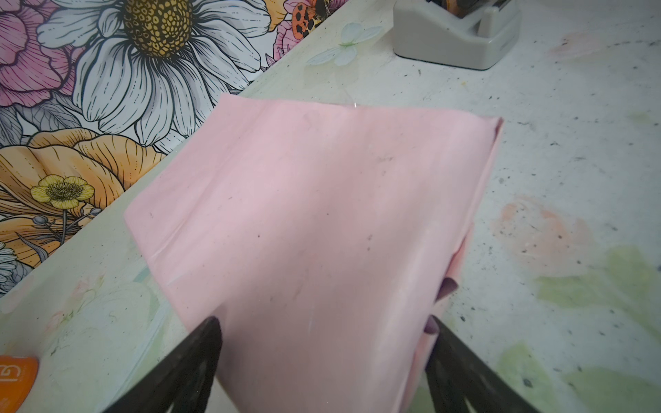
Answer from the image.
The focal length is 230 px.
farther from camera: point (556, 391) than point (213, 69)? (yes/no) No.
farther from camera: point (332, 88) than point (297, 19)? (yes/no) No.
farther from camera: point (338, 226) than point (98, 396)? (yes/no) No.
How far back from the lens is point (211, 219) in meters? ~0.139 meters.
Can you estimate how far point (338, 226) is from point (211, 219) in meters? ~0.083 meters.
